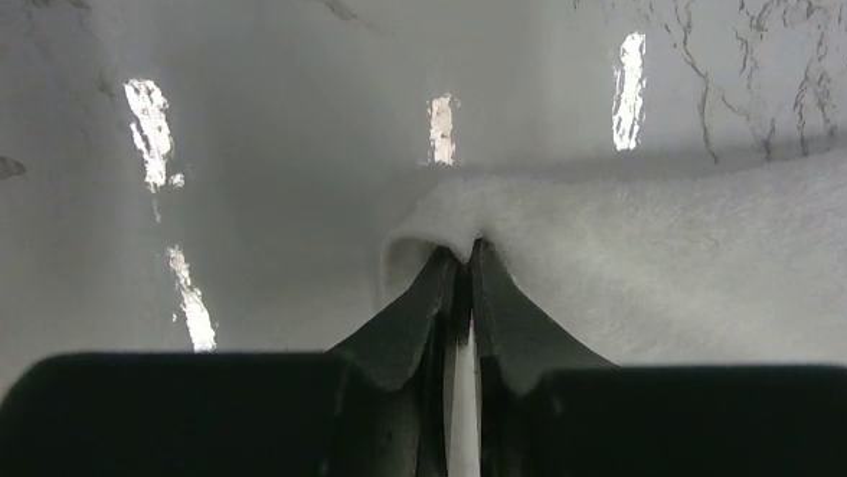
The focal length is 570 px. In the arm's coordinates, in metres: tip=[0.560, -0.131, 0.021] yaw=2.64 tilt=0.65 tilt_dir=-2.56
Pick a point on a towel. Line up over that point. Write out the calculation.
Towel: pixel (775, 261)
Going straight down, the gripper lands at: (455, 245)
Gap right in the picture ≈ 0.107 m
Gap up in the picture ≈ -0.018 m
Picture right, in the arm's axes = (cos(yaw), sin(yaw)) = (cos(2.64), sin(2.64)) = (-0.877, 0.481)
Picture up, in the arm's axes = (-sin(yaw), cos(yaw)) = (-0.481, -0.877)
Move = gap right · picture right + gap up · picture up = 0.107 · (-0.877, 0.481) + (-0.018) · (-0.481, -0.877) = (-0.085, 0.067) m
Target = tip + move = (0.560, -0.131) + (-0.085, 0.067) = (0.475, -0.064) m
Length of the move = √((-0.085)² + 0.067²) = 0.108 m
Lined up to begin with (within 0.02 m)? 0.108 ≥ 0.02, so no
